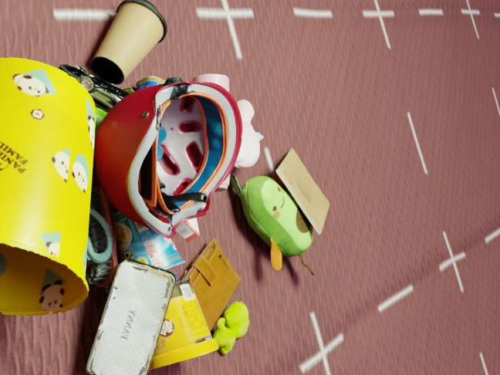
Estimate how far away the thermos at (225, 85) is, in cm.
123.4
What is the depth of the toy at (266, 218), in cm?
135.0
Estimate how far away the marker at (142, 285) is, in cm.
111.2
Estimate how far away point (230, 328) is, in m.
1.210
